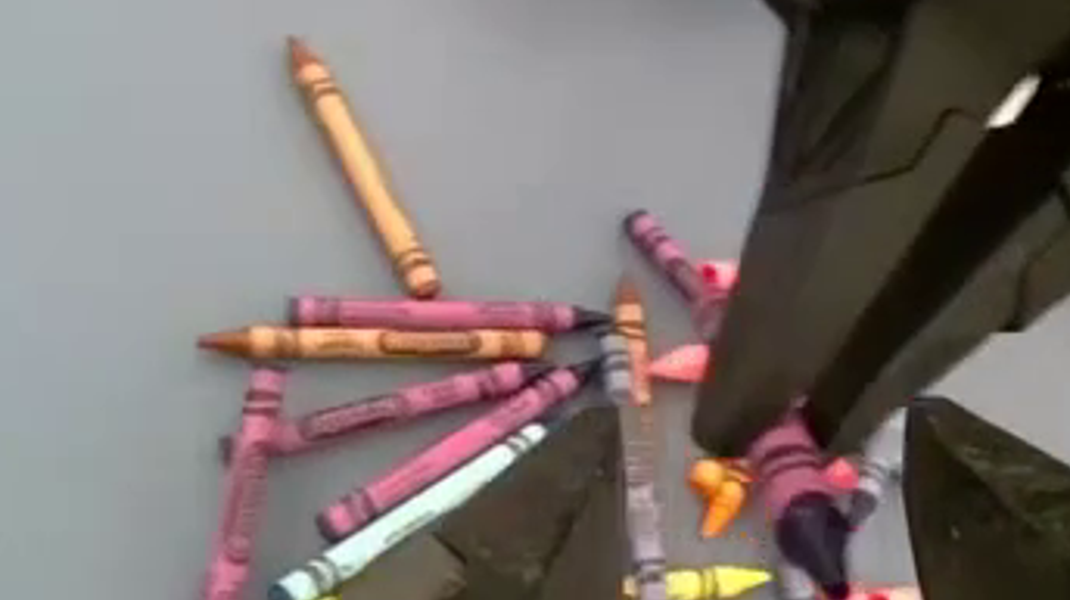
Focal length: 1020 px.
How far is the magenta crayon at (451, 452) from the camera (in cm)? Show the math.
Real size ≈ 8.8 cm
Edge pixels: (320, 531), (595, 366)
Size in the image = √((595 - 320)² + (531 - 366)²) = 321 px
Depth = focal length × real size / size in the image = 1020 × 8.8 / 321 = 28.0 cm
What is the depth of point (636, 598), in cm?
27.1
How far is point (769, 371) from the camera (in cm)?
12.4
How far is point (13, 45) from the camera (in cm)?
27.5
